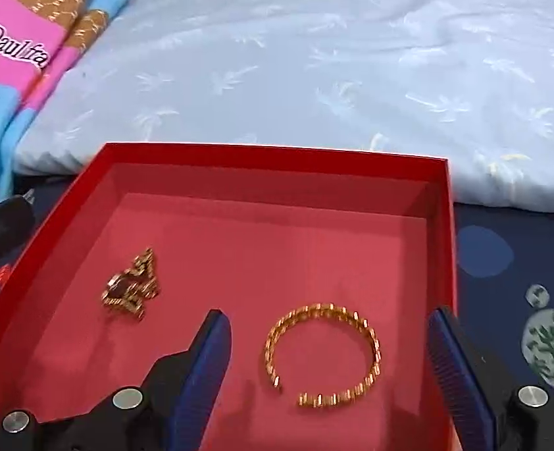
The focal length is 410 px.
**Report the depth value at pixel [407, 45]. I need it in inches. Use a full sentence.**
Relative to the camera, pixel [407, 45] sits at a depth of 14.3 in.

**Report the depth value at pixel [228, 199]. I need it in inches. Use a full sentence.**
Relative to the camera, pixel [228, 199] sits at a depth of 11.4 in.

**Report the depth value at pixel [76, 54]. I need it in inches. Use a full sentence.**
Relative to the camera, pixel [76, 54] sits at a depth of 17.4 in.

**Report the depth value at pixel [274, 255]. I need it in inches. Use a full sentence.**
Relative to the camera, pixel [274, 255] sits at a depth of 10.0 in.

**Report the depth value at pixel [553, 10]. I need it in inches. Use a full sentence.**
Relative to the camera, pixel [553, 10] sits at a depth of 17.8 in.

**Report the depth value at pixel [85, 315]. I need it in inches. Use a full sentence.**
Relative to the camera, pixel [85, 315] sits at a depth of 9.5 in.

